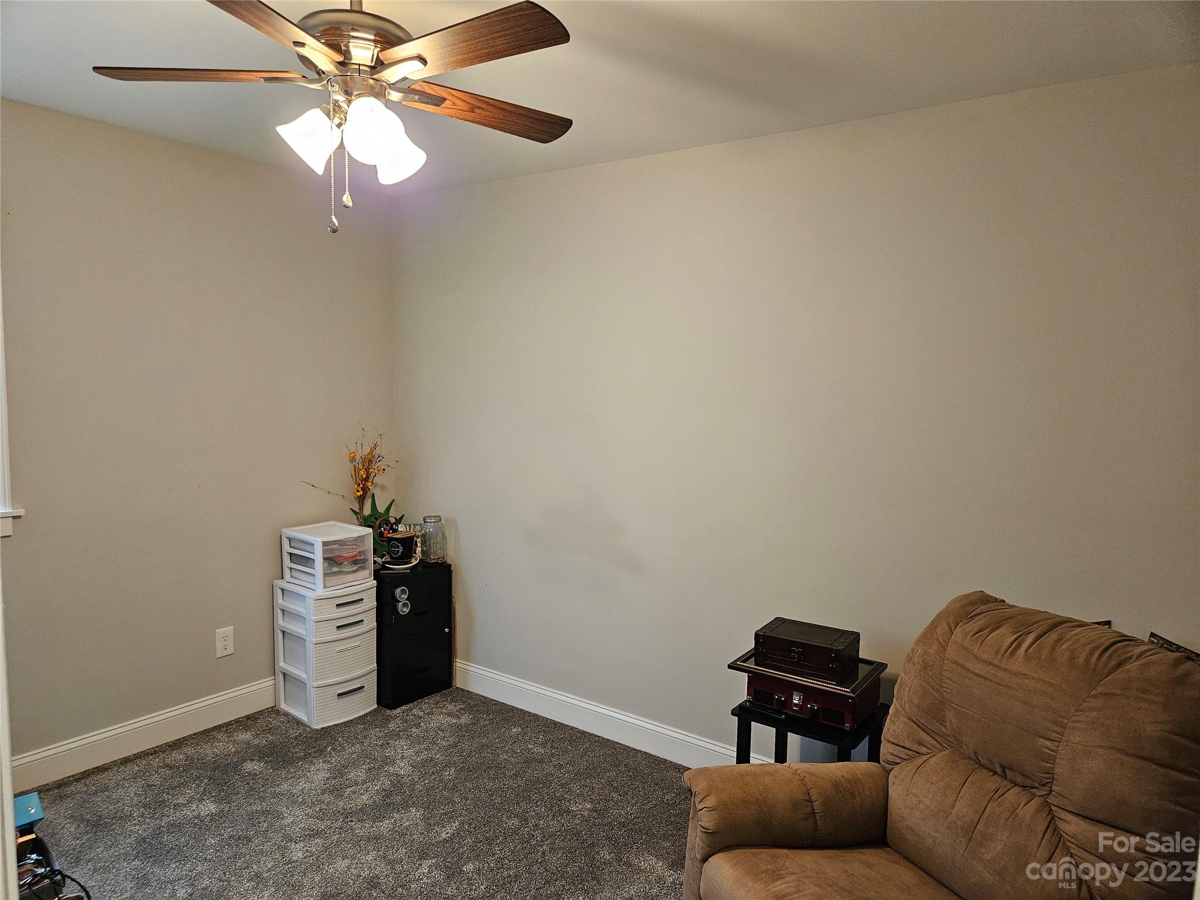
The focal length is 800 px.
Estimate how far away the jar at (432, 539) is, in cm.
391.0
